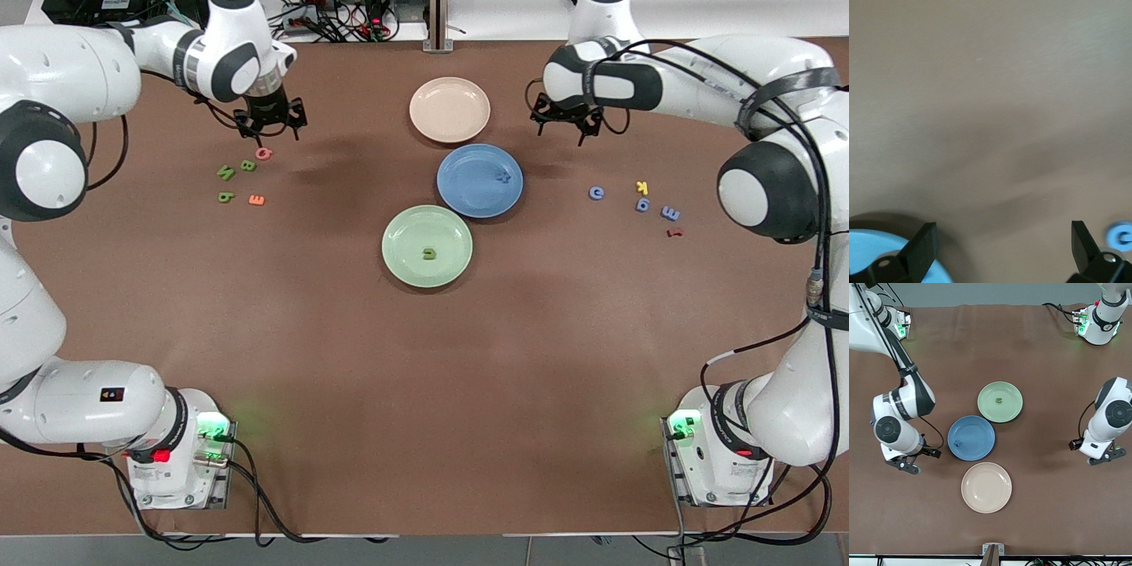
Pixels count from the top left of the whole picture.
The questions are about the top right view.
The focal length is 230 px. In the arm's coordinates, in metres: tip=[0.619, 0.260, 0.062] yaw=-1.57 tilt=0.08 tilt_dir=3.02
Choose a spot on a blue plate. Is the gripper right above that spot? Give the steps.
Blue plate: at (859, 254)
Spot straight below the gripper: (1008, 188)
Gap right in the image ≈ -0.157 m
Gap up in the image ≈ -0.067 m
Image right, in the arm's axes = (cos(yaw), sin(yaw)) = (cos(-1.57), sin(-1.57)) = (0.001, -1.000)
Image up, in the arm's axes = (-sin(yaw), cos(yaw)) = (1.000, 0.001)
Move = gap right × image right + gap up × image up = -0.157 × (0.001, -1.000) + (-0.067) × (1.000, 0.001) = (-0.067, 0.157) m
Goal = tip + move = (0.619, 0.260) + (-0.067, 0.157) = (0.552, 0.417) m
Length of the move = √((-0.067)² + 0.157²) = 0.171 m
Lined up (within 0.02 m)? 0.171 ≥ 0.02, so no
